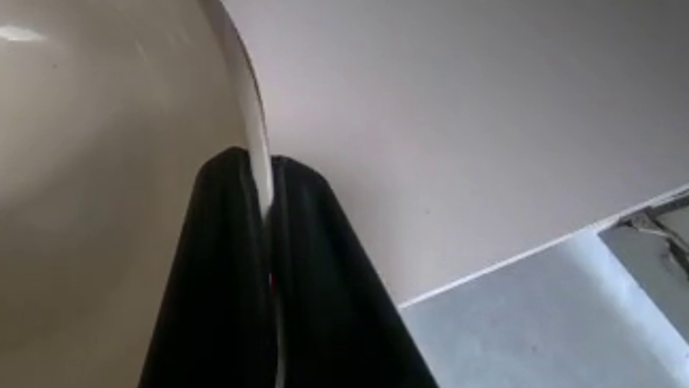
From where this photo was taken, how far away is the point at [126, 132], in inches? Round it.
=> Approx. 6 in.
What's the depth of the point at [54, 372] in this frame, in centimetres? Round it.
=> Approx. 16 cm.
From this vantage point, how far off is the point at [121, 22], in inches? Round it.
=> Approx. 6 in.
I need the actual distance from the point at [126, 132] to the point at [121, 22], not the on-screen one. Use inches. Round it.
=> Approx. 1 in.
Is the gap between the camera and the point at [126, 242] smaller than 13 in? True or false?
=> True.
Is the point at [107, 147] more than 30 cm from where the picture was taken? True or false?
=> False.
